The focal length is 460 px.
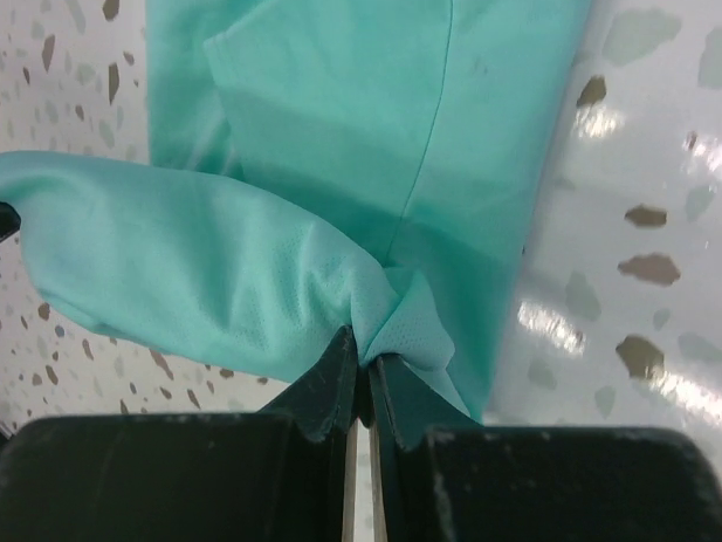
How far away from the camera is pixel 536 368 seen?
21.0 centimetres

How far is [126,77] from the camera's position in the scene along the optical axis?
0.984 feet

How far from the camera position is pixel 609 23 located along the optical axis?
16.9 centimetres

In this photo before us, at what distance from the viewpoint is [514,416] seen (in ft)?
0.721

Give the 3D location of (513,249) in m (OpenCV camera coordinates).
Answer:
(0.068, -0.009, 0.204)

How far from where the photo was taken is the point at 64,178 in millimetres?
214

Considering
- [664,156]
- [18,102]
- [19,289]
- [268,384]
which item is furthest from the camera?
[19,289]

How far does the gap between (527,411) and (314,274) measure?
0.412 feet

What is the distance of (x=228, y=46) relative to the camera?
0.262m

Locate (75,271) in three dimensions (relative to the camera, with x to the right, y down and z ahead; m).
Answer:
(-0.133, 0.000, 0.215)

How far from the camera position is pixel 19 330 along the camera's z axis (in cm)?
45.3

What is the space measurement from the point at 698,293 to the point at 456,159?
0.112 meters

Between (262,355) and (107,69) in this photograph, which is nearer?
(262,355)

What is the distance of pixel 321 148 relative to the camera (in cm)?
24.9

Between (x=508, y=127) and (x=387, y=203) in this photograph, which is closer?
(x=508, y=127)

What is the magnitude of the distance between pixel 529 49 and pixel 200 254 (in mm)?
161

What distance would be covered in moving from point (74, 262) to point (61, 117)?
0.191m

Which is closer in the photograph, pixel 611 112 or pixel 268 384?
pixel 611 112

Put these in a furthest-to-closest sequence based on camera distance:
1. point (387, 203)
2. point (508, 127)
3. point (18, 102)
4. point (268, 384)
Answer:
point (18, 102), point (268, 384), point (387, 203), point (508, 127)

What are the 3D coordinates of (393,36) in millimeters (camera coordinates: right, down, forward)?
(15, -109, 216)

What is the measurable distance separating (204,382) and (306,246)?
0.644 ft

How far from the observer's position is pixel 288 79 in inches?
9.82

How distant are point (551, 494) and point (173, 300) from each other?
19.2cm
